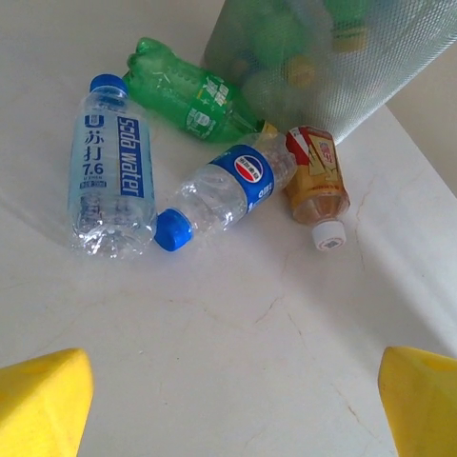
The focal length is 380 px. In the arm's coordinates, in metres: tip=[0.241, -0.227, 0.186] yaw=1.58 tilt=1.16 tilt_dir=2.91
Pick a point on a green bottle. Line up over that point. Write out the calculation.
Green bottle: pixel (204, 105)
Going straight down, the gripper lands at: (97, 447)
Gap right in the picture ≈ 0.031 m
Gap up in the picture ≈ 0.275 m
Picture right, in the arm's axes = (cos(yaw), sin(yaw)) = (cos(1.58), sin(1.58)) = (-0.009, 1.000)
Picture up, in the arm's axes = (-sin(yaw), cos(yaw)) = (-1.000, -0.009)
Move = gap right * picture right + gap up * picture up = 0.031 * (-0.009, 1.000) + 0.275 * (-1.000, -0.009) = (-0.275, 0.029) m
Target = tip + move = (0.241, -0.227) + (-0.275, 0.029) = (-0.034, -0.198) m
Length of the move = sqrt((-0.275)^2 + 0.029^2) = 0.277 m
Lined up before the move (within 0.02 m)? 0.277 >= 0.02, so no
